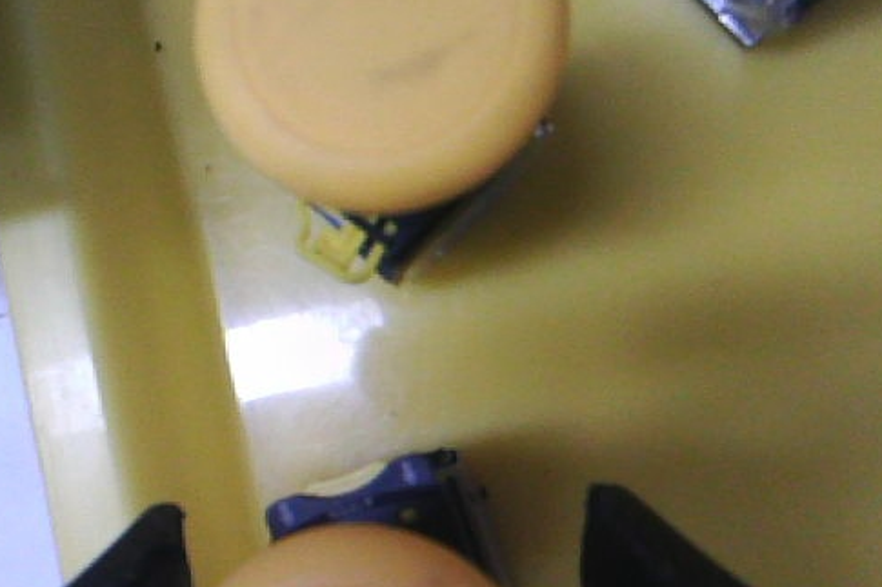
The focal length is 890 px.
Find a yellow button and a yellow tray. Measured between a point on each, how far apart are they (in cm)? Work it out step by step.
Yellow button: at (380, 42), depth ~ 8.9 cm
Yellow tray: at (704, 313), depth ~ 15.9 cm
Gap in the image plane ~ 6.3 cm
Depth gap = 15.9 - 8.9 = 7.0 cm
Total distance = sqrt(gap in the image plane**2 + depth gap**2) = sqrt(6.3**2 + 7.0**2) = 9.4 cm
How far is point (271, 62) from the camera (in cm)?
9.0
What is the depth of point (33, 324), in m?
0.141
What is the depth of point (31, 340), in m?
0.140
